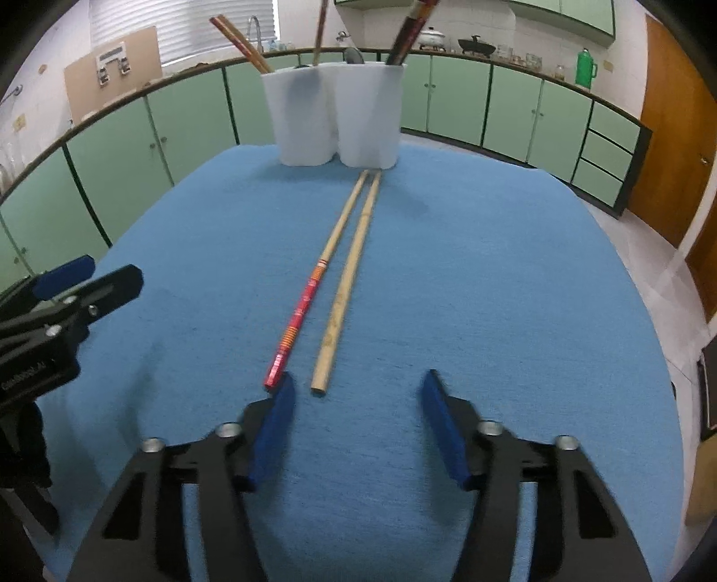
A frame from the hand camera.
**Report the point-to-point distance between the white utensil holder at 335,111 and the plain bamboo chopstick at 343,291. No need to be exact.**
Estimated: 209mm.

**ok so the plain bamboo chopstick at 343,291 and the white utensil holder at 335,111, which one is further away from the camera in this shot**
The white utensil holder is the farther one.

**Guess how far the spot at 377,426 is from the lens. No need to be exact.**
Roughly 110mm from the viewpoint.

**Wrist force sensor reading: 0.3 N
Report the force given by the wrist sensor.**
0.3 N

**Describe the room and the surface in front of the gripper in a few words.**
a kitchen, blue tabletop

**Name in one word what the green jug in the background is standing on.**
countertop

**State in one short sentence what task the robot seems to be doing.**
The robot seems to be picking up chopsticks to put them in the white holder.

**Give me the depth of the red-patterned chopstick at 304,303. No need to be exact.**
About 150mm.

